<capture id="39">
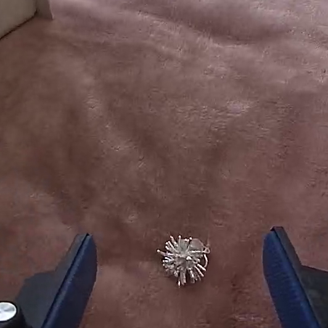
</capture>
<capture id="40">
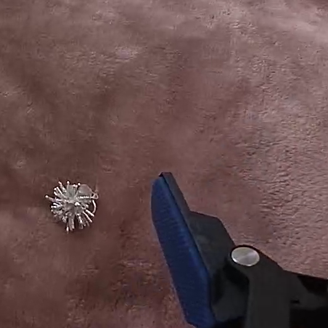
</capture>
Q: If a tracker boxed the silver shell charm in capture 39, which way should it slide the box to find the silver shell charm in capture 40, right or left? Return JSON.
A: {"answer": "left"}
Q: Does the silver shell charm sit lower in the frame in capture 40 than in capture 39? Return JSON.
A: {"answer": "no"}
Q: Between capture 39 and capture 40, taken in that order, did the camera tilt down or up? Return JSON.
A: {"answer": "down"}
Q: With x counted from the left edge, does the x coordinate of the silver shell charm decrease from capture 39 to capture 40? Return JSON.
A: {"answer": "yes"}
